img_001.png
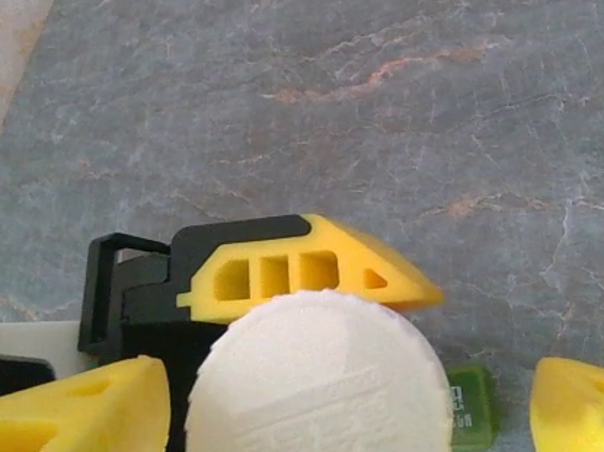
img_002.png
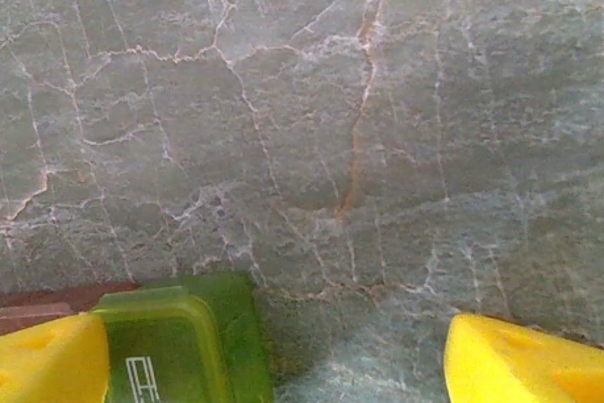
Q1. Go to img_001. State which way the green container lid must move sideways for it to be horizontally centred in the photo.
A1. left

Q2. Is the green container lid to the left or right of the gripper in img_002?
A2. left

